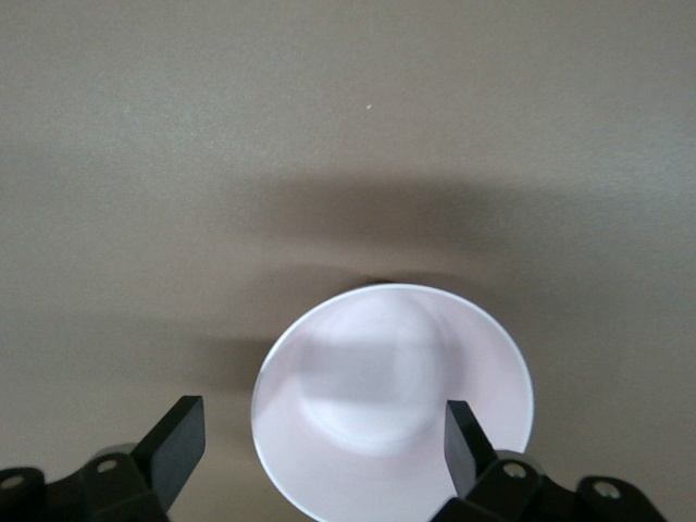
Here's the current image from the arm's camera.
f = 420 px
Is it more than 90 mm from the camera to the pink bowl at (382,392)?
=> Yep
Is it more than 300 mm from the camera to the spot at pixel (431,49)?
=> Nope
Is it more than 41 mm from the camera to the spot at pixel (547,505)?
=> Yep
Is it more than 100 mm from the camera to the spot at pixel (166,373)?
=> Yep
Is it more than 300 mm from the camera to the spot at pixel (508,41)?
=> Nope
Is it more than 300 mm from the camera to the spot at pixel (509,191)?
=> Nope
